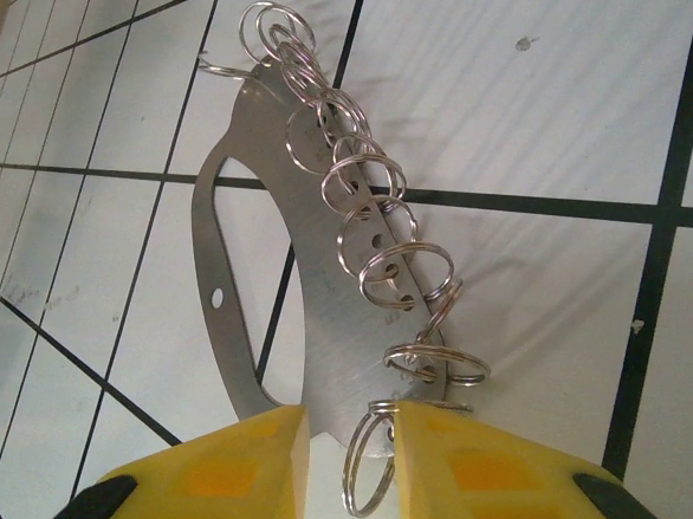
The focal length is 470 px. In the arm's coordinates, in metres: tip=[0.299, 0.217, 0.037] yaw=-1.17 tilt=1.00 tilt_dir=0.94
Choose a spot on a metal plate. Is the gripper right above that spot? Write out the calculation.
Metal plate: at (348, 330)
Spot straight below the gripper: (419, 426)
Error right in the picture ≈ -0.020 m
Error up in the picture ≈ 0.026 m
Picture right, in the arm's axes = (cos(yaw), sin(yaw)) = (cos(-1.17), sin(-1.17)) = (0.390, -0.921)
Picture up, in the arm's axes = (-sin(yaw), cos(yaw)) = (0.921, 0.390)
Move = error right · picture right + error up · picture up = -0.020 · (0.390, -0.921) + 0.026 · (0.921, 0.390) = (0.016, 0.029) m
New position = tip + move = (0.299, 0.217) + (0.016, 0.029) = (0.315, 0.246) m
Distance to move = √(0.016² + 0.029²) = 0.033 m
Lined up (within 0.02 m)? 0.033 ≥ 0.02, so no
